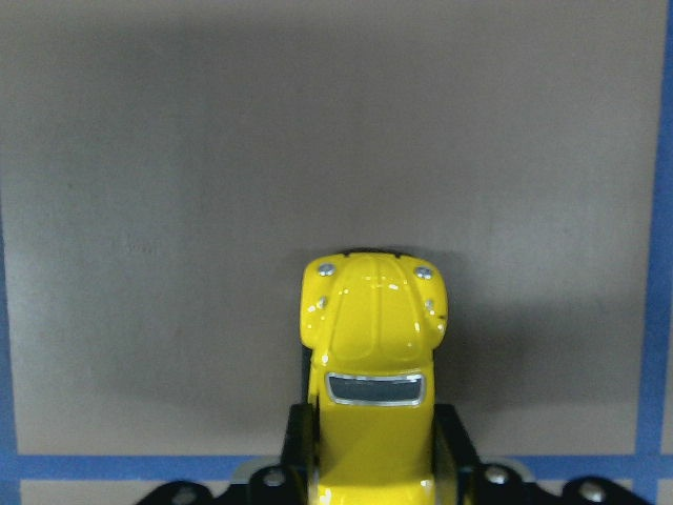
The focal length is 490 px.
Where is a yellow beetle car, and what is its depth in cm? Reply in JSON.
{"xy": [374, 307], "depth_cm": 14.8}
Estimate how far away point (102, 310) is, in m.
0.180
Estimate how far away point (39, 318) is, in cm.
18.0
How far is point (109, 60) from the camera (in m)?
0.171
